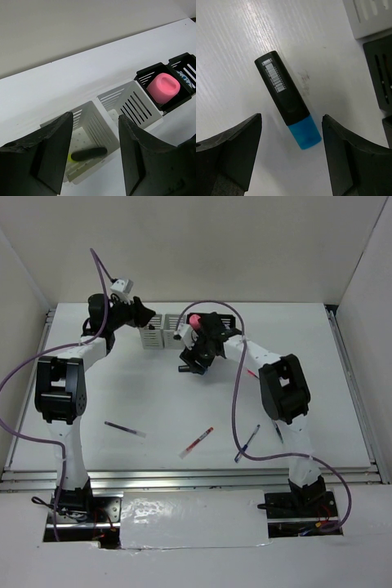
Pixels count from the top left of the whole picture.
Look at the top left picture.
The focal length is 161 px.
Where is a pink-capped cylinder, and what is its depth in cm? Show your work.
Position in the image: (163, 88)
Edges: (153, 97), (174, 78)
Apparent size = sqrt((174 - 153)^2 + (97 - 78)^2) = 28 px
Real size ≈ 4.3 cm
Depth = focal length * real size / apparent size = 161 * 4.3 / 28 = 24.7 cm
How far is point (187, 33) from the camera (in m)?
0.597
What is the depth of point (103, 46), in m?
0.445
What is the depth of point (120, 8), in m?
0.375
